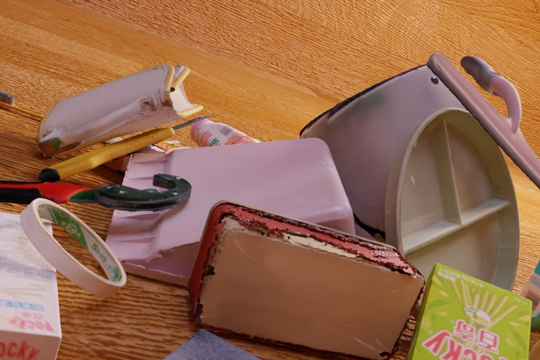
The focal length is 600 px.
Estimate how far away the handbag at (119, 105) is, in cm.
64.0
